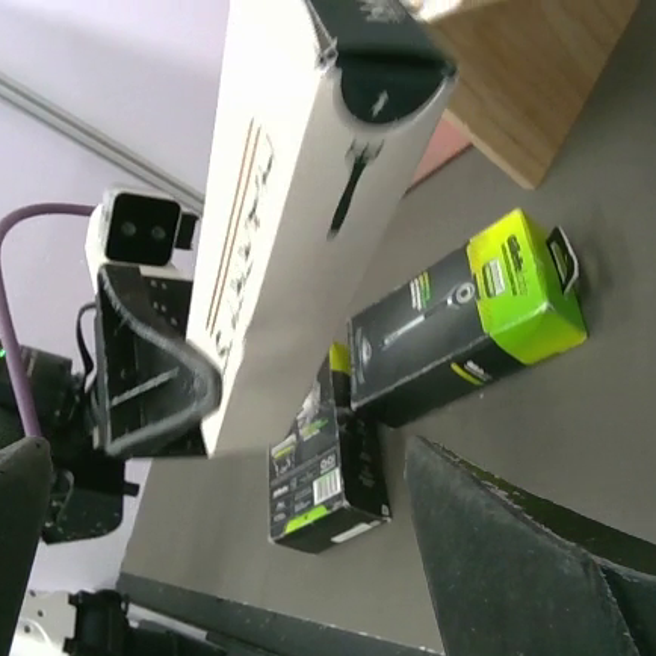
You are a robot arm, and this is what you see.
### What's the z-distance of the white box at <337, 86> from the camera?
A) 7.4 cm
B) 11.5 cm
B

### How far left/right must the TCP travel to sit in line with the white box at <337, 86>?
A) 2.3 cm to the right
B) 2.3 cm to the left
A

